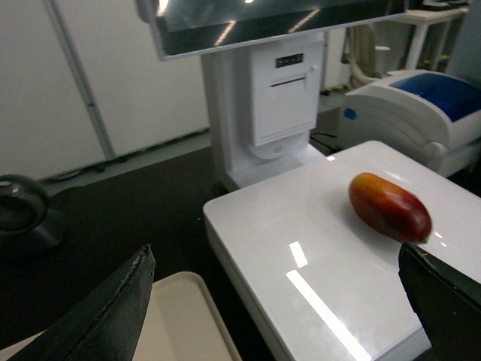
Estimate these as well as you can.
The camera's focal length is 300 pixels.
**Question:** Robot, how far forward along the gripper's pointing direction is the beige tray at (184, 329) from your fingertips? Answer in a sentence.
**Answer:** That'd be 6.5 inches.

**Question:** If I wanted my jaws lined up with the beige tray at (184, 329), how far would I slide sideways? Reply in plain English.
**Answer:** 3.5 inches left to line up with the beige tray at (184, 329).

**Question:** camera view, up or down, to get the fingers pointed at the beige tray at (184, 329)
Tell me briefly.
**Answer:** Down from the camera's view.

